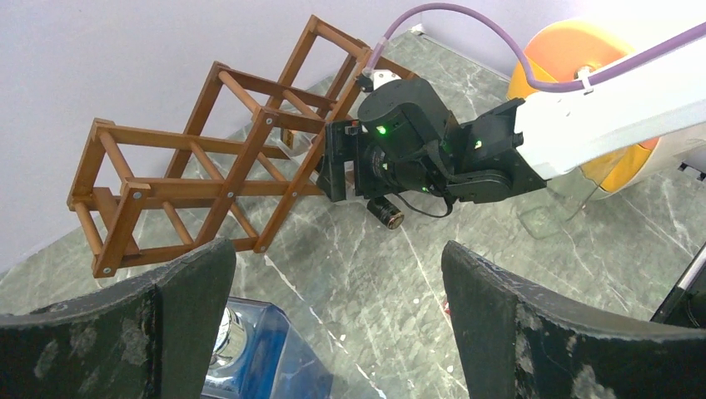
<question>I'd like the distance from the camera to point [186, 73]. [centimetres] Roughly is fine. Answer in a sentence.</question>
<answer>In camera coordinates, point [186, 73] has a depth of 60 centimetres.</answer>
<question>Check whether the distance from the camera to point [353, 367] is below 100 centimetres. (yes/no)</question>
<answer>Yes</answer>
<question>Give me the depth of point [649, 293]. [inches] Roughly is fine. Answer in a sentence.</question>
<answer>Relative to the camera, point [649, 293] sits at a depth of 19 inches.</answer>
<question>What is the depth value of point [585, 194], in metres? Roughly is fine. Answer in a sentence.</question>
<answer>From the lens, point [585, 194] is about 0.50 metres away.</answer>
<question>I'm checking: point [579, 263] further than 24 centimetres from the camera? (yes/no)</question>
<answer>Yes</answer>
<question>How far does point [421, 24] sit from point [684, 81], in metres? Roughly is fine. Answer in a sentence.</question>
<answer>distance from point [684, 81] to point [421, 24] is roughly 0.78 metres</answer>
